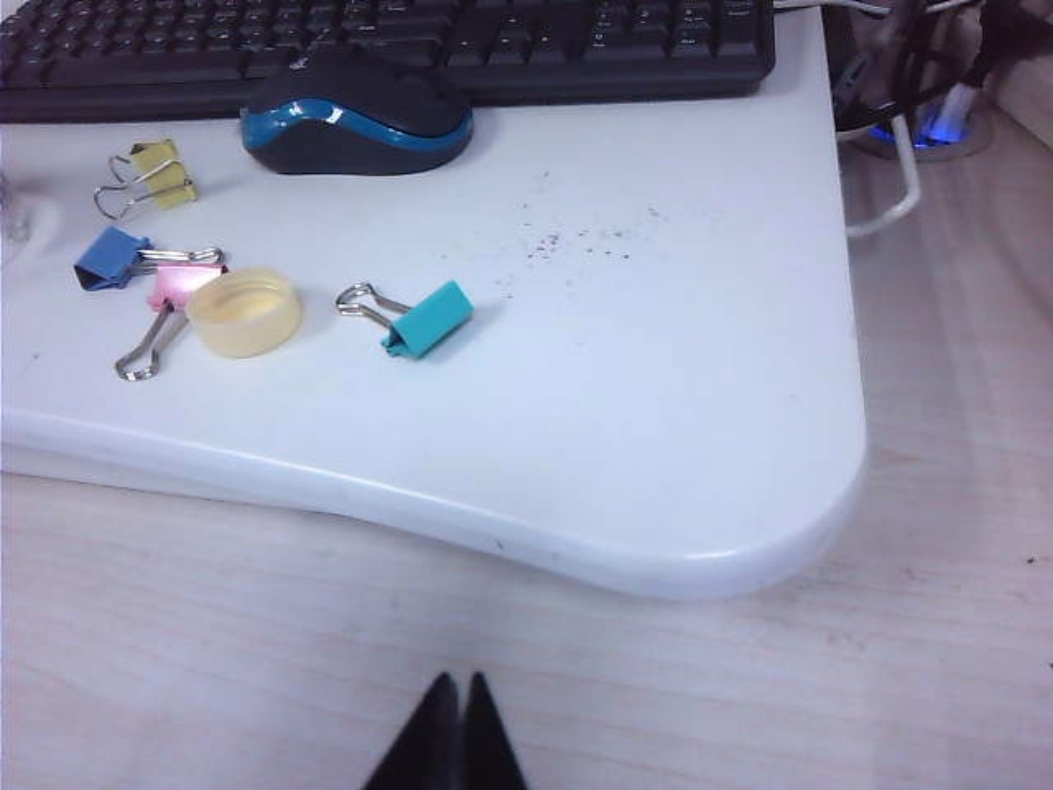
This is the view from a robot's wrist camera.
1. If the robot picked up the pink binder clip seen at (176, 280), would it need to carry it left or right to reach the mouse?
right
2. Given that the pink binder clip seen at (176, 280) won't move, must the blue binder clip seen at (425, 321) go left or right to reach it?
left
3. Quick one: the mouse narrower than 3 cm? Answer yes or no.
no
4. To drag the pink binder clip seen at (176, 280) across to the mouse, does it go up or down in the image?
up
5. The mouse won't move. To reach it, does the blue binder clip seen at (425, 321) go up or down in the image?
up
